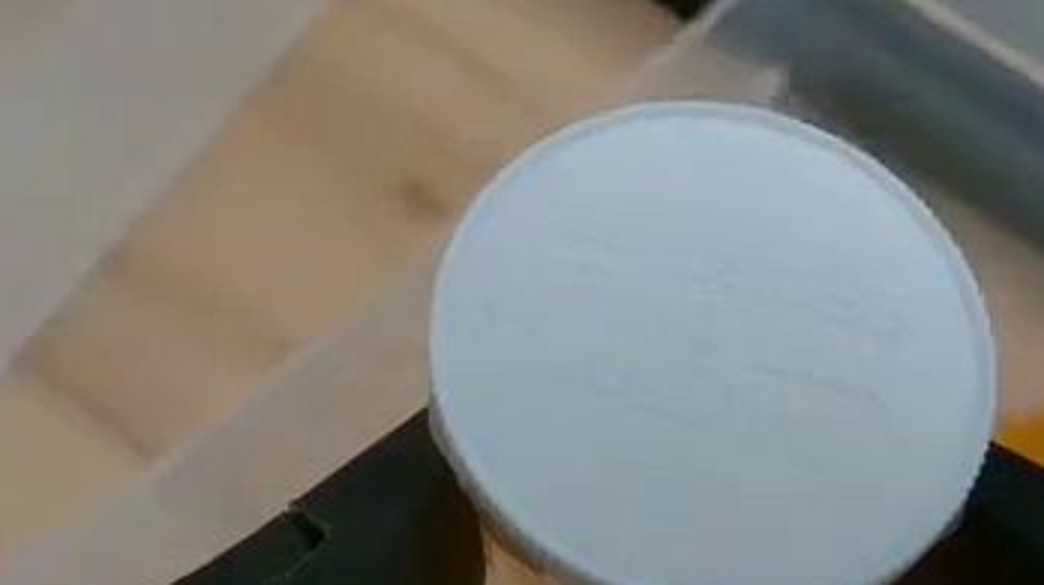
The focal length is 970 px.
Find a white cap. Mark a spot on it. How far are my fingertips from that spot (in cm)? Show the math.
Where the fingertips would meet: at (685, 424), depth ~ 10.9 cm
White cap: at (712, 367), depth ~ 7.8 cm
Ahead = object depth - fingertip depth = 7.8 - 10.9 = -3.1 cm
Right of the fingertips ~ -0.1 cm
Down from the fingertips ~ -1.0 cm
Distance = sqrt(ahead**2 + right**2 + down**2) = sqrt((-3.1)**2 + (-0.1)**2 + (-1.0)**2) = 3.3 cm
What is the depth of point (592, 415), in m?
0.08
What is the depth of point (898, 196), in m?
0.09
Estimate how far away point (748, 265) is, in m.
0.08
